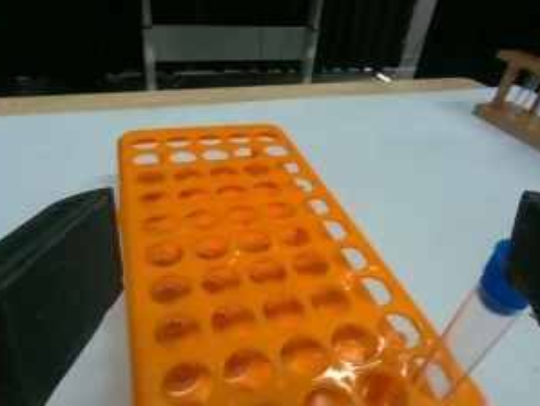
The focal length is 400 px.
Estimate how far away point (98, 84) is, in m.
1.590
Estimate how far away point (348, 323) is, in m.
0.168
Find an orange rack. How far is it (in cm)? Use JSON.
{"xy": [276, 319], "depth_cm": 16.8}
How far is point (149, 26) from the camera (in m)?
1.572
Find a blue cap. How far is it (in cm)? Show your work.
Location: (506, 301)
Endpoints: (491, 256), (507, 314)
Size in pixels = sqrt((507 - 491)**2 + (314 - 256)**2) = 60 px
Physical size ~ 1.8 cm
Depth = focal length * physical size / size in pixels = 400 * 1.8 / 60 = 12.0 cm
